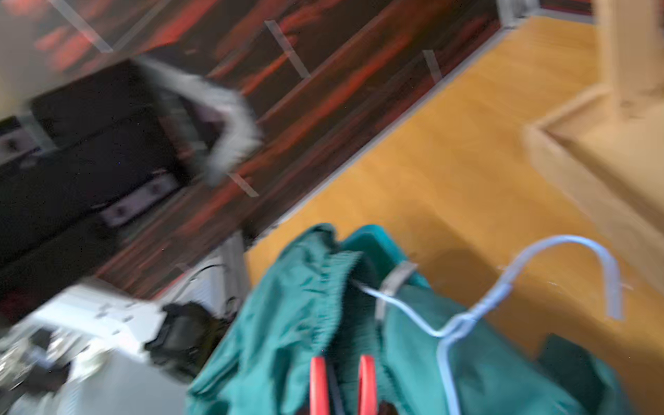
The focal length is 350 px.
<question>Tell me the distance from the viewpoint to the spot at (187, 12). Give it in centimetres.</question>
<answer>roughly 57.2 centimetres</answer>
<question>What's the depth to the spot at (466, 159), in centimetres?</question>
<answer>roughly 54.4 centimetres</answer>
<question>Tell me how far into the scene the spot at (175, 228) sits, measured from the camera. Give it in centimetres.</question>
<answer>roughly 74.7 centimetres</answer>
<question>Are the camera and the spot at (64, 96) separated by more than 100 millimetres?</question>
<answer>yes</answer>
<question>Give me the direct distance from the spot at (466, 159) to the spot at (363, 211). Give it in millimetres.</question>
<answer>roughly 180 millimetres</answer>
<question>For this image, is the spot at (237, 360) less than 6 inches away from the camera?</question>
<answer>no</answer>
